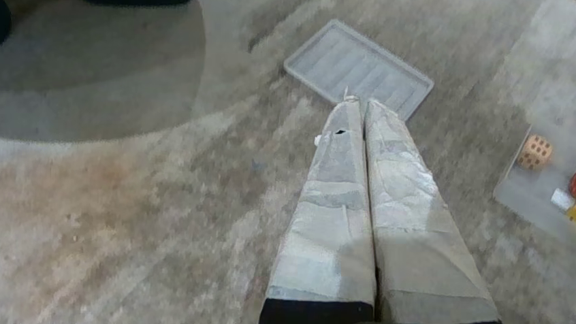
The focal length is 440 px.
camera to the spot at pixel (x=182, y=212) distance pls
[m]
about 0.760 m
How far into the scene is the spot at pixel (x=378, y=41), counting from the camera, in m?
about 0.965 m
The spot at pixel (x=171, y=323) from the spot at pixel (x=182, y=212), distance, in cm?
about 17.4 cm
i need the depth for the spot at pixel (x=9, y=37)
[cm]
about 90.8 cm
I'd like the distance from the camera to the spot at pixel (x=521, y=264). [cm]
about 74.5 cm
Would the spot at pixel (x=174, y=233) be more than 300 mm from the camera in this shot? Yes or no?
yes
